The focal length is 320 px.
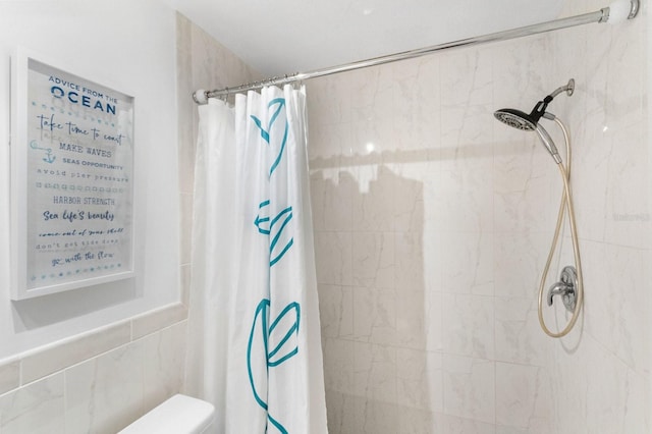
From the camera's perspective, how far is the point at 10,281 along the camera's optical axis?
0.78m

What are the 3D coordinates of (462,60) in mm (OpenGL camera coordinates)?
(675, 776, -1563)

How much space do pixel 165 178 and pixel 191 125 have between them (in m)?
0.27

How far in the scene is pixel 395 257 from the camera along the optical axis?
1.68 meters

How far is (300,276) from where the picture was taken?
113cm

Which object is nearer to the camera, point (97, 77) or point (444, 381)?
point (97, 77)

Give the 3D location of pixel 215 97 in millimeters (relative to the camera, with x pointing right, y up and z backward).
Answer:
(-472, 511, -1346)

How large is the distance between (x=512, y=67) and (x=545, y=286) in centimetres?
104

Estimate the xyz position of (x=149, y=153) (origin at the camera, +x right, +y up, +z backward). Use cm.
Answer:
(-65, 23, -116)

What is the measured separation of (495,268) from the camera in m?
1.52

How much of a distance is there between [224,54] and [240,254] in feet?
3.35

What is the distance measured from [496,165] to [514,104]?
30 cm

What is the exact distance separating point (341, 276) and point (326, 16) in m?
1.27

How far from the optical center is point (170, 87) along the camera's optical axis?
1255mm

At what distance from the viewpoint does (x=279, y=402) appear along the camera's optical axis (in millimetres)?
1140

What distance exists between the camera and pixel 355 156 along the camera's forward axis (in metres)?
1.77

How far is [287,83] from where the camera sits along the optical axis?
1.24m

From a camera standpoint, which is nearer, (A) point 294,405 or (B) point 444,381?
(A) point 294,405

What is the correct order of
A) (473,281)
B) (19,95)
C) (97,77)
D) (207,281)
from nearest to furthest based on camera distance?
1. (19,95)
2. (97,77)
3. (207,281)
4. (473,281)

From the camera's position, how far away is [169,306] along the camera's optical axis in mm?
1229

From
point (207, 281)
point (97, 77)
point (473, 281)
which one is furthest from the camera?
point (473, 281)

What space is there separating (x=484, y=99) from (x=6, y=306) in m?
1.90

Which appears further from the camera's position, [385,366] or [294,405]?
[385,366]
